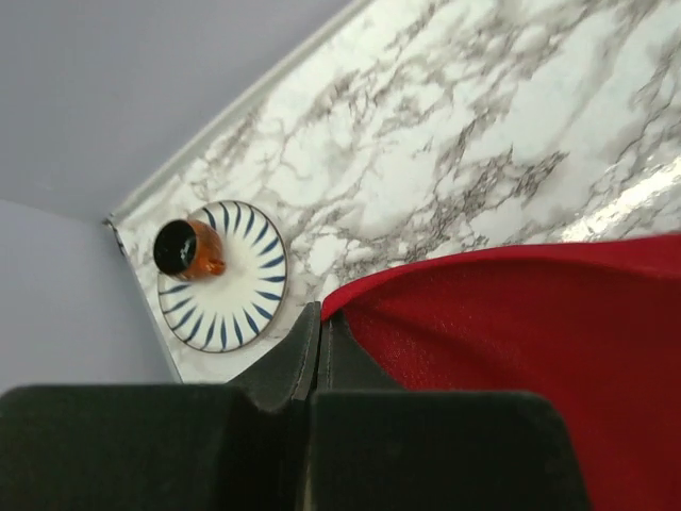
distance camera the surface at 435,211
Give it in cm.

48.1 cm

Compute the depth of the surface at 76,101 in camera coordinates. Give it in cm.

49.4 cm

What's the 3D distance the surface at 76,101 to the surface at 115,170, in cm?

13.3 cm

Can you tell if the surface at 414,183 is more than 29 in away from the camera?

no

